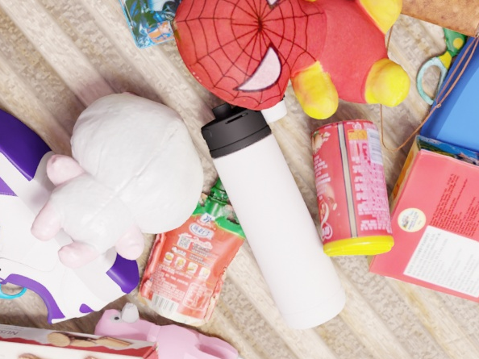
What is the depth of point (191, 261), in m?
0.722
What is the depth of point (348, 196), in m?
0.673
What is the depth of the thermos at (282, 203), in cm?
72.8
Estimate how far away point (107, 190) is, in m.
0.623
